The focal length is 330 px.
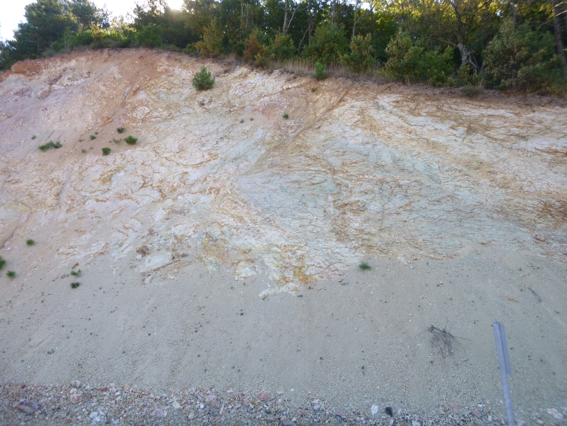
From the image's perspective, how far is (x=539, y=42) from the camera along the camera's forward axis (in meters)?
8.86

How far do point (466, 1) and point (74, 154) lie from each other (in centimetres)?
1314

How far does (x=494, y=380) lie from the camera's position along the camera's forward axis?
219 inches

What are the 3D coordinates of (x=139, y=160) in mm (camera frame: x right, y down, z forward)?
(-4244, -1542, 9781)

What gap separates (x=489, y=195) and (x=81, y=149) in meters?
11.5

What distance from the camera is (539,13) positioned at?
978 cm

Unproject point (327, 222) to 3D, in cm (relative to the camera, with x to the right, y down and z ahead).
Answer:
(105, 22, 792)

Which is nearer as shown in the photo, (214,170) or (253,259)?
(253,259)

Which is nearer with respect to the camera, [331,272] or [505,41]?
[331,272]

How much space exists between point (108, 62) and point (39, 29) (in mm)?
6024

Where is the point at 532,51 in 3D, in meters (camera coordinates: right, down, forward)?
(6.59, -4.26, 8.82)

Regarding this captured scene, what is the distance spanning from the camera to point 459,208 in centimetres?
773

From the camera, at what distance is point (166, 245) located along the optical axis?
26.3 feet

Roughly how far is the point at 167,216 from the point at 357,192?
191 inches

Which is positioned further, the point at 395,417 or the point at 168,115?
the point at 168,115

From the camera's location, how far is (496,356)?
5.80 meters

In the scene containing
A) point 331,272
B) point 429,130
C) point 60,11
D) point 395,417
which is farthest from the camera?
point 60,11

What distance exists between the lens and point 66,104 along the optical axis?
1159 centimetres

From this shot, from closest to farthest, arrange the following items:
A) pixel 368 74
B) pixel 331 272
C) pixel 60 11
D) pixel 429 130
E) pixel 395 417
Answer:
pixel 395 417
pixel 331 272
pixel 429 130
pixel 368 74
pixel 60 11

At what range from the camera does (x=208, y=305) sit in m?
7.03

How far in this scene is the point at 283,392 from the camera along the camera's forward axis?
5805 millimetres

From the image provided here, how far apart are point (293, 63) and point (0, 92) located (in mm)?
10788

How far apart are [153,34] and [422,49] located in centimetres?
967
